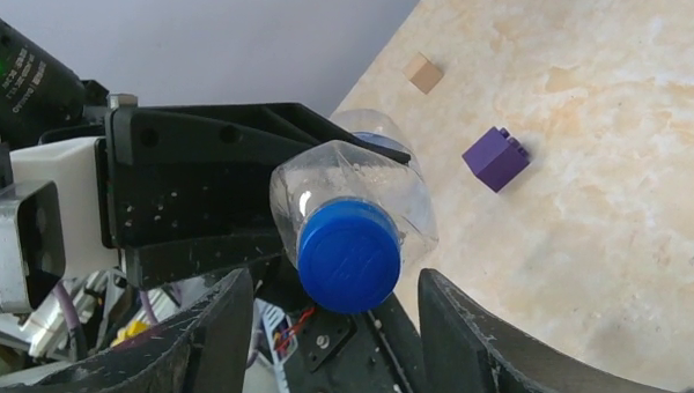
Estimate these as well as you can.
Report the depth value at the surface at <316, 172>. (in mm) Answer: ~182 millimeters
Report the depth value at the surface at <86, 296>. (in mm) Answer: ~1279 millimeters
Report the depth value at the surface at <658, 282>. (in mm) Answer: ~303 millimeters
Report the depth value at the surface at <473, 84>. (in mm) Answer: ~527 millimeters
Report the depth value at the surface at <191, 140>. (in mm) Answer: ~207 millimeters
